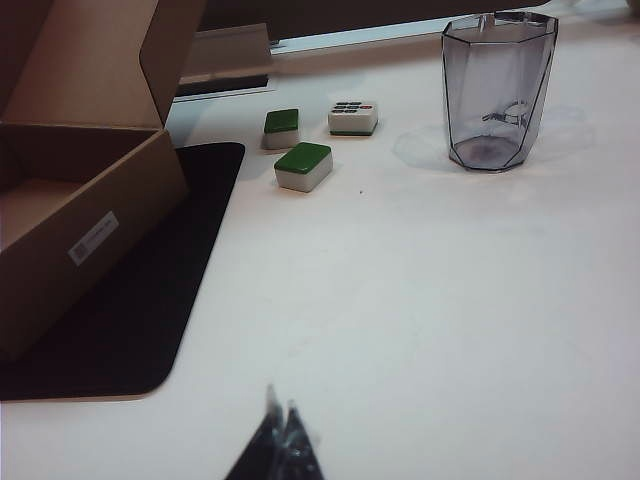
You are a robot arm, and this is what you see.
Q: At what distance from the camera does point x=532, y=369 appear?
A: In this image, the depth of point x=532, y=369 is roughly 22.3 cm.
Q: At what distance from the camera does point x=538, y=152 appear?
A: In this image, the depth of point x=538, y=152 is roughly 38.0 cm.
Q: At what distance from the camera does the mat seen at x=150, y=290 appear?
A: In this image, the depth of the mat seen at x=150, y=290 is roughly 30.0 cm.
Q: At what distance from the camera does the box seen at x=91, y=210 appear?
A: In this image, the depth of the box seen at x=91, y=210 is roughly 29.4 cm.
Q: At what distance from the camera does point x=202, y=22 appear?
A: In this image, the depth of point x=202, y=22 is roughly 65.4 cm.
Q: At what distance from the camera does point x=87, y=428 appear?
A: In this image, the depth of point x=87, y=428 is roughly 22.7 cm.
